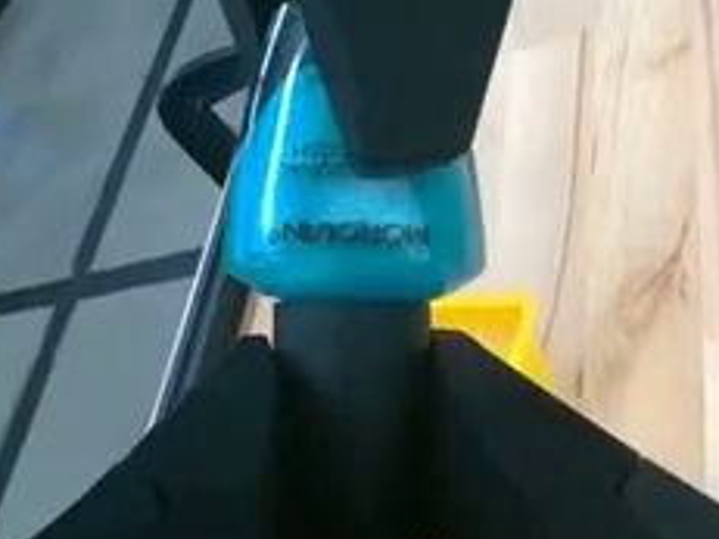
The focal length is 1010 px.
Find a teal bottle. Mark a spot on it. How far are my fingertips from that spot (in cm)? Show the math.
Where the fingertips would meet: pixel (356, 373), depth: about 11.0 cm
Teal bottle: pixel (340, 235), depth: about 9.9 cm
Forward = object depth - fingertip depth = 9.9 - 11.0 = -1.1 cm
Right of the fingertips: about -0.2 cm
Down from the fingertips: about -1.5 cm
Total distance = sqrt(forward^2 + right^2 + down^2) = sqrt((-1.1)^2 + (-0.2)^2 + (-1.5)^2) = 1.9 cm
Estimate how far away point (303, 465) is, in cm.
9.8
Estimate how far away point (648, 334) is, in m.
0.370
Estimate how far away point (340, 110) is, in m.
0.100
